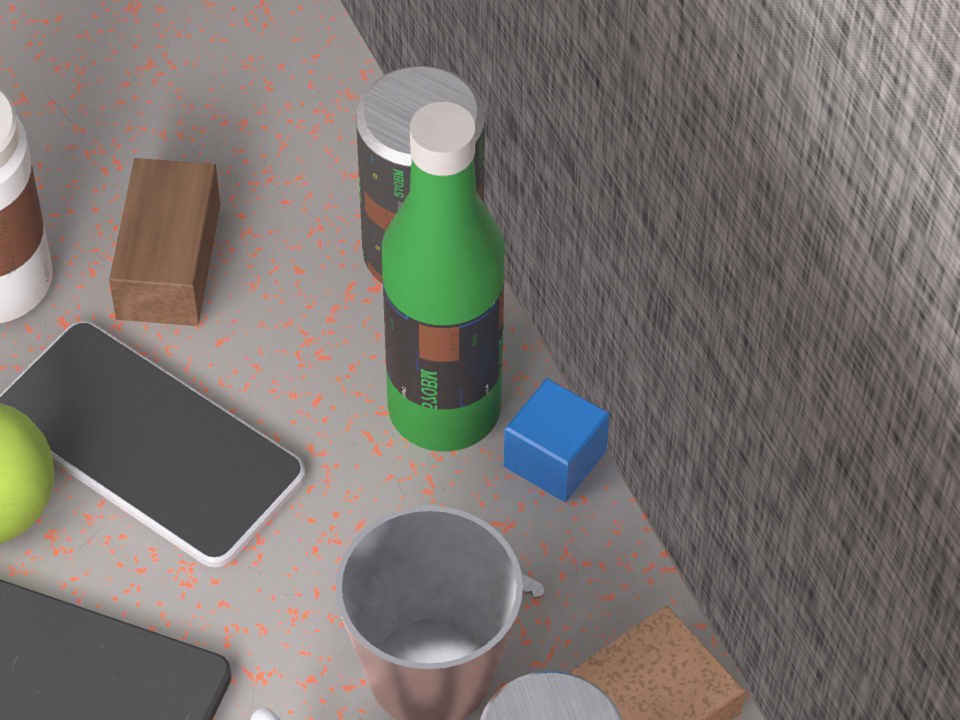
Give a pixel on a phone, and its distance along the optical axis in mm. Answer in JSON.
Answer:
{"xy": [154, 444], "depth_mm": 1464}

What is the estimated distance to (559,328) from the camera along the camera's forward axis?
7.928 ft

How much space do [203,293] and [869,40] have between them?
41.2 centimetres

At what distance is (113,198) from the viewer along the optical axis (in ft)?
5.132

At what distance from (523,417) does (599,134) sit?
72.4 cm

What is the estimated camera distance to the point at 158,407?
1.477 m

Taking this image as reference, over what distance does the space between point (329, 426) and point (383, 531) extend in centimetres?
14.1

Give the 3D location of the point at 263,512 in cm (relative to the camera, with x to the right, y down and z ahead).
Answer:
(-11.0, 7.8, 144.1)

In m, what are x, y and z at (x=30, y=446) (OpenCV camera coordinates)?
(-0.223, 0.043, 1.404)

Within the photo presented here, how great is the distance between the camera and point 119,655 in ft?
4.561

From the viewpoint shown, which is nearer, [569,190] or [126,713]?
[126,713]

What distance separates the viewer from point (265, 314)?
1521 millimetres

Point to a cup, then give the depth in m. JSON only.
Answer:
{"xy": [429, 609], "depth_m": 1.406}

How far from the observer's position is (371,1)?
2600mm

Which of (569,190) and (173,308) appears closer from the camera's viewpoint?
(173,308)

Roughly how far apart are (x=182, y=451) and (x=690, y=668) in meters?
0.290

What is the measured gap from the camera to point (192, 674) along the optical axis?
1385mm

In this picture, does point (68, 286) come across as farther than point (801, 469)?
No

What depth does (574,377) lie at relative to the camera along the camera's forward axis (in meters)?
2.428
